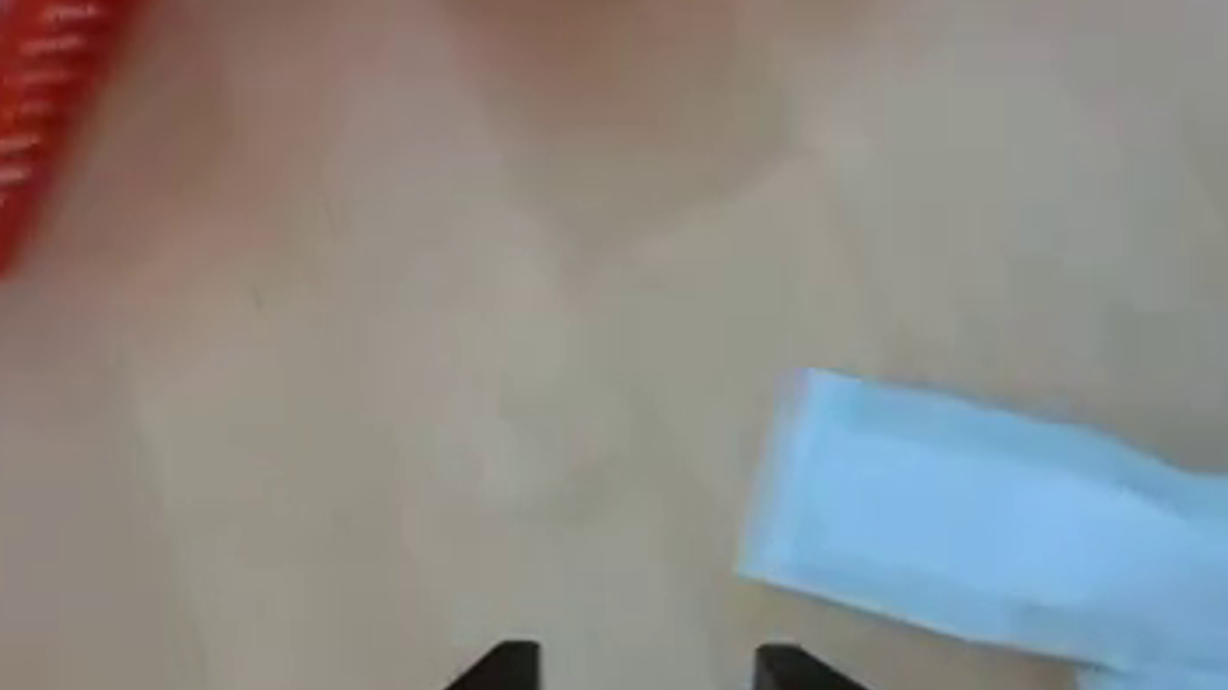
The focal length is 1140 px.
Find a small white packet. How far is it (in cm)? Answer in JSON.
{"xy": [963, 516], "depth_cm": 18.2}
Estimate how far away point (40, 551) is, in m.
0.246
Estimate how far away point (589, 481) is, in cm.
20.8
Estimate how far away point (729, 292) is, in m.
0.198
